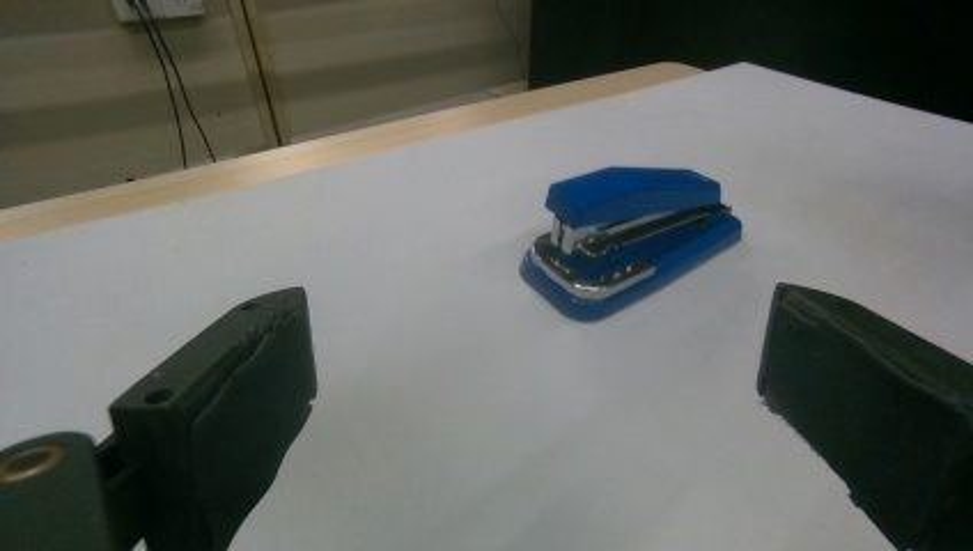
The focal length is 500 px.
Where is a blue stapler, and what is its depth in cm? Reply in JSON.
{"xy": [643, 221], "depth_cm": 25.9}
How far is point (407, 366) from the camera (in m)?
0.219
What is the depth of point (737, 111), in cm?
45.3
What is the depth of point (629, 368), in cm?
21.9
